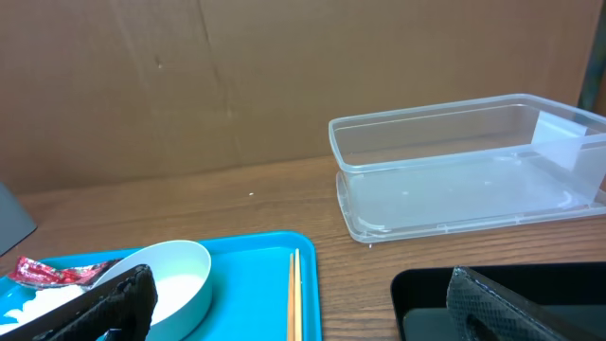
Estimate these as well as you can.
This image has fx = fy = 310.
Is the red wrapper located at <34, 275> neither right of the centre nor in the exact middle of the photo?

yes

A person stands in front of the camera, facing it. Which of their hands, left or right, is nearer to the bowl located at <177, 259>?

right

